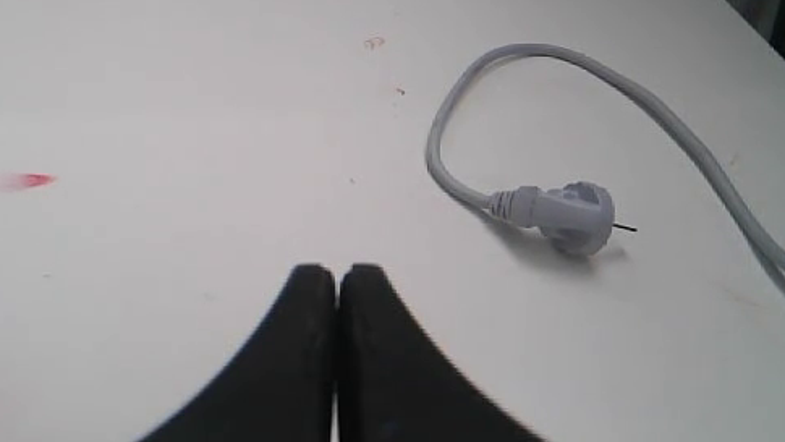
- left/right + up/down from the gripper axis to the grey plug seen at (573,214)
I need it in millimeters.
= 111 to the right; 82 down
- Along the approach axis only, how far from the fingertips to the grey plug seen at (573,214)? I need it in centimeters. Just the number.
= 22.1
